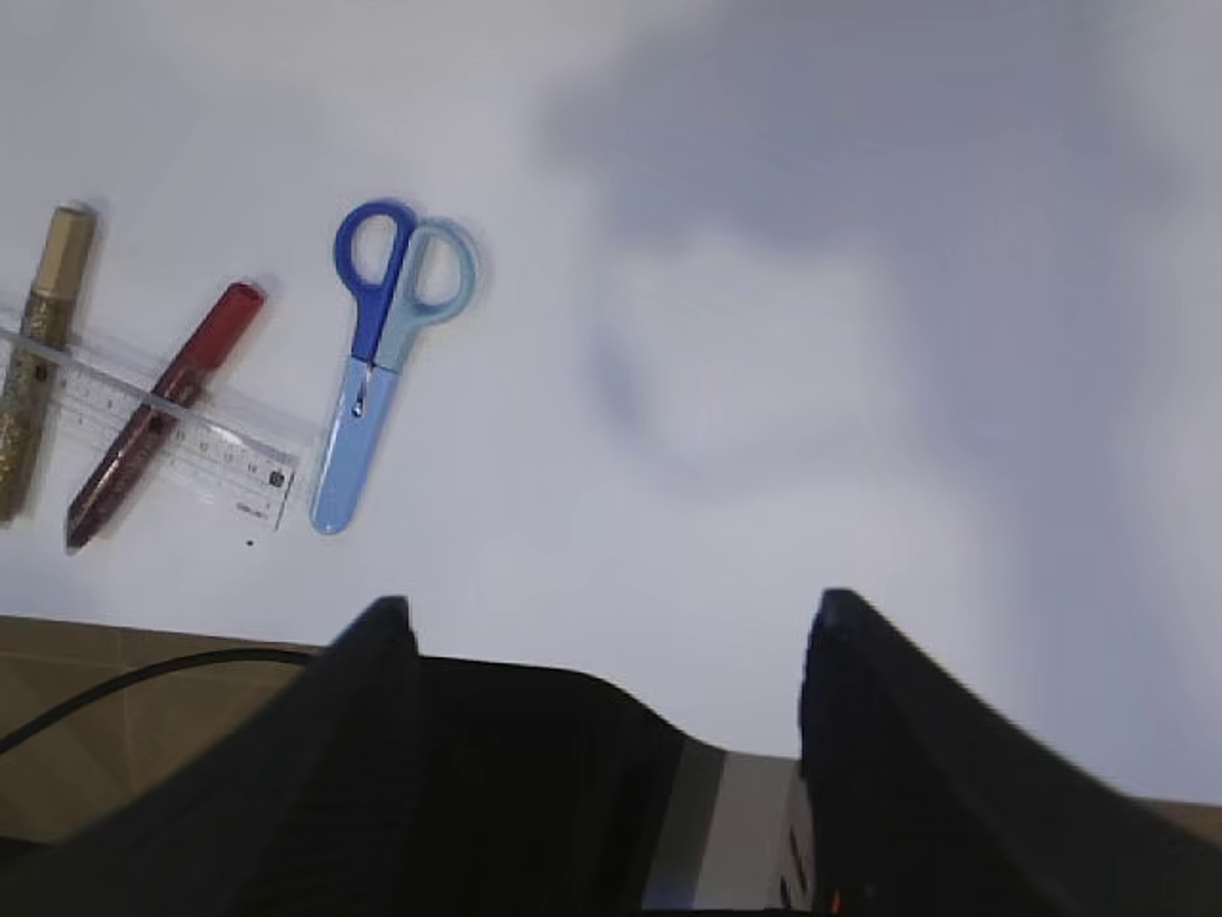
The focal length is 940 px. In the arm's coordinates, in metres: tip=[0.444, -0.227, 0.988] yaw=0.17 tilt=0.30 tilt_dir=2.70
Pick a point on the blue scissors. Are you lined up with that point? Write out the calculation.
Blue scissors: at (373, 365)
Spot straight below the gripper: (742, 353)
Offset right in the image: about -0.126 m
Offset up in the image: about -0.009 m
Image right, in the arm's axes = (cos(yaw), sin(yaw)) = (cos(0.17), sin(0.17)) = (0.986, 0.169)
Image up, in the arm's axes = (-sin(yaw), cos(yaw)) = (-0.169, 0.986)
Move = offset right * image right + offset up * image up = -0.126 * (0.986, 0.169) + (-0.009) * (-0.169, 0.986) = (-0.123, -0.030) m
New position = tip + move = (0.444, -0.227) + (-0.123, -0.030) = (0.321, -0.257) m
Distance to move = sqrt((-0.123)^2 + (-0.030)^2) = 0.127 m
Lined up (within 0.02 m)? 0.127 >= 0.02, so no
